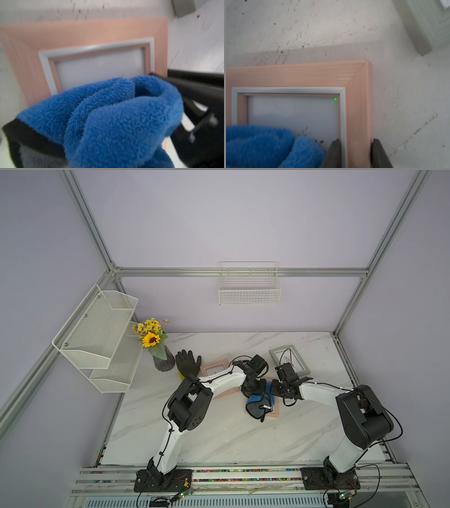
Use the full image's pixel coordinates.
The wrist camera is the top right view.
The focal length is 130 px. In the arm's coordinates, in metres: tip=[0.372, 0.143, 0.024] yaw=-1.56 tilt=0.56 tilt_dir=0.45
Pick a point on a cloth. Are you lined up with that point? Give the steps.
Cloth: pixel (245, 150)
Where the gripper would land: (355, 148)
Error right in the picture ≈ -0.071 m
Error up in the picture ≈ 0.003 m
Picture right, in the arm's axes = (cos(yaw), sin(yaw)) = (cos(-1.56), sin(-1.56)) = (0.011, -1.000)
Picture up, in the arm's axes = (-sin(yaw), cos(yaw)) = (1.000, 0.011)
Move = error right * picture right + error up * picture up = -0.071 * (0.011, -1.000) + 0.003 * (1.000, 0.011) = (0.002, 0.071) m
Target = tip + move = (0.372, 0.143) + (0.002, 0.071) = (0.374, 0.214) m
Distance to move = sqrt(0.002^2 + 0.071^2) = 0.071 m
Lined up (within 0.02 m)? 0.071 >= 0.02, so no
